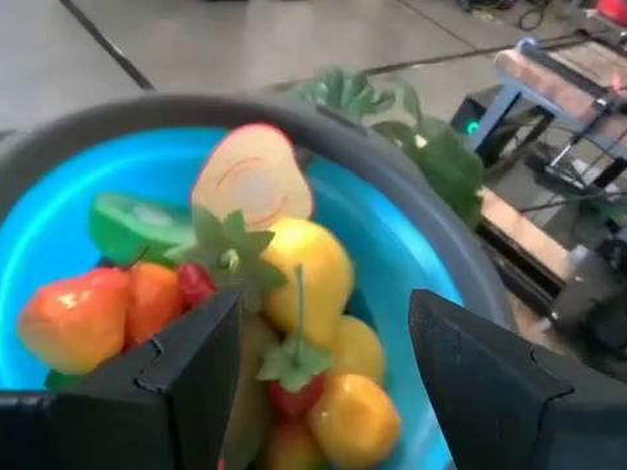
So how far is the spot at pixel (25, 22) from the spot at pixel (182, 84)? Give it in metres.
0.90 m
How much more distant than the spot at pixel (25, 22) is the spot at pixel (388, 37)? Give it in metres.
1.79 m
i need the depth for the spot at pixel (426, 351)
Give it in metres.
0.10 m
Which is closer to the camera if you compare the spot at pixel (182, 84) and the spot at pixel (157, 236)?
the spot at pixel (157, 236)
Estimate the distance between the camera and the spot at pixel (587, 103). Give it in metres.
1.31 m
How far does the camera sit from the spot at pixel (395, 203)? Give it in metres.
0.22 m
